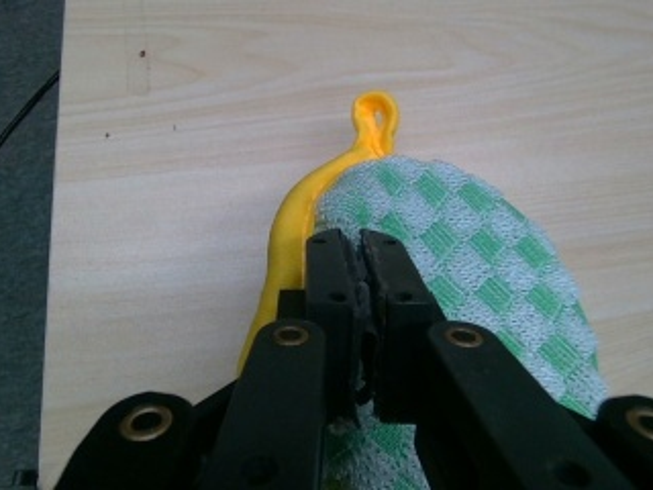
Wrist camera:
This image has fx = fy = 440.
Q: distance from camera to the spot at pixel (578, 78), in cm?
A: 21.7 cm or so.
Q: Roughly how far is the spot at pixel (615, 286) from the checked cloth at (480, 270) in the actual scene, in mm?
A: About 82 mm.
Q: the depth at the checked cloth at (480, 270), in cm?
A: I'd say 12.9 cm.
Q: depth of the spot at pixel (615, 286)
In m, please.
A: Its depth is about 0.175 m.
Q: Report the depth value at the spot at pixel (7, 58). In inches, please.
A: I'd estimate 37.0 in.
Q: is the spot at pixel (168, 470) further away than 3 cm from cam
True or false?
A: True
